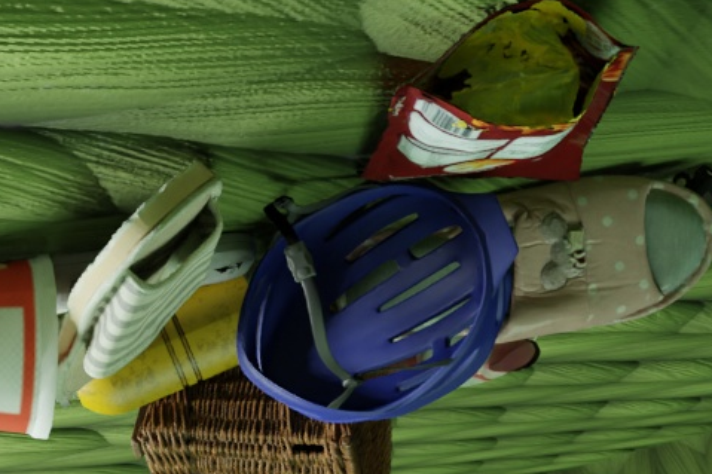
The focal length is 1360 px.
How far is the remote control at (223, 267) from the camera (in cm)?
97.5
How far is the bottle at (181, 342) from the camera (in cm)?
104.0
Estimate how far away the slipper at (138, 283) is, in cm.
87.9
